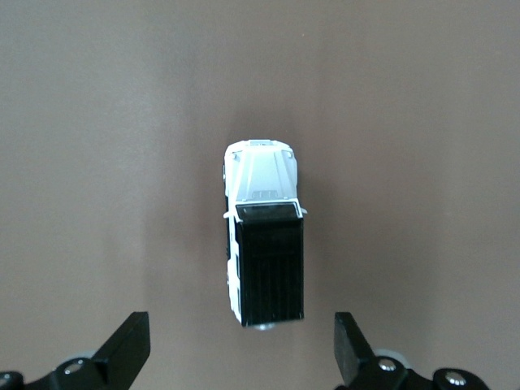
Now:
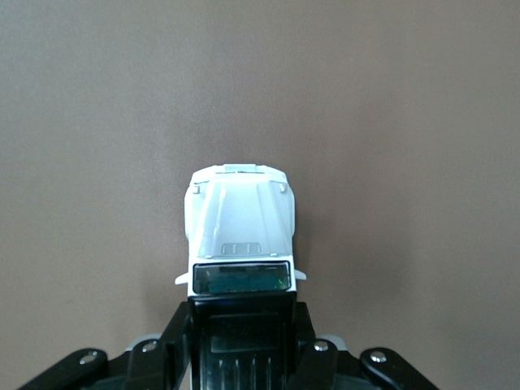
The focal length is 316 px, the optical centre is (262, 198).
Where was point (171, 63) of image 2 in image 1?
hidden
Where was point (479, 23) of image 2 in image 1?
[425, 256]
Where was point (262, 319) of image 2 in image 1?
moved
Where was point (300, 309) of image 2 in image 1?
on the gripper
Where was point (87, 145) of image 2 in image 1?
[177, 340]
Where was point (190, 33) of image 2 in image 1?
hidden
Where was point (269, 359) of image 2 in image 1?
moved
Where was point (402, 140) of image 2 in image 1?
[374, 326]
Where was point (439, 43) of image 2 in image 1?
[401, 268]
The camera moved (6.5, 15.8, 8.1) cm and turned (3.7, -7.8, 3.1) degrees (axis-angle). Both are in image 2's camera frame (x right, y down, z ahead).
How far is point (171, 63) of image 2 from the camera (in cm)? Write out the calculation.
Match in image 1: hidden, so can't triangulate
Depth ≈ 16.4 cm
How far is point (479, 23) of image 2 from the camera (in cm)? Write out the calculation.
Match in image 1: (425, 256)
Lens distortion: small
Without the rotation = (425, 256) rotated by (-3.7, 7.8, -3.1) degrees = (491, 272)
Shift in y = 272 - 23 = 249 px
Pixels from centre = 272 - 198 = 74 px
Depth = (focal length * move down - pixels from centre * move ahead) / shift = (316 * 15.8 - 74 * 8.1) / 249 = (4992.8 - 599.4) / 249 = 4393.4 / 249 = 17.6 cm
